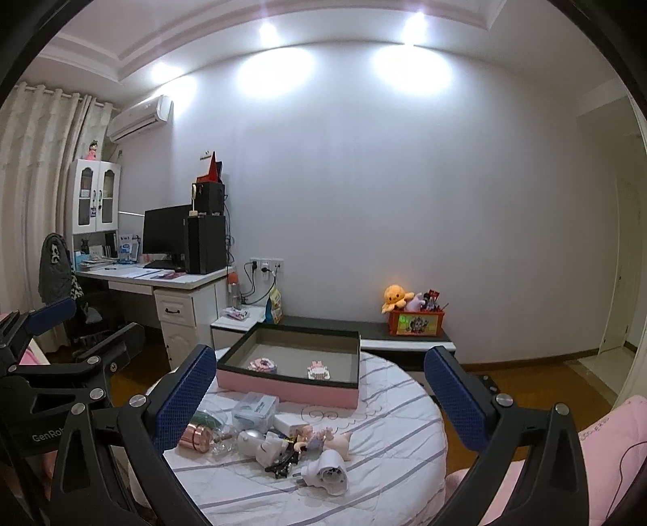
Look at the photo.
Q: More than 20 cm between the camera and the spot at (440,377)?
[a] No
[b] Yes
A: a
Q: More than 57 cm between the camera and the spot at (284,467)?
[a] Yes
[b] No
A: b
Q: More than 100 cm between the camera and the spot at (185,132)?
[a] Yes
[b] No
A: a
Q: More than 70 cm between the camera and the spot at (209,414)?
[a] Yes
[b] No
A: b
Q: More than 210 cm between the camera and the spot at (486,305)?
[a] Yes
[b] No
A: b
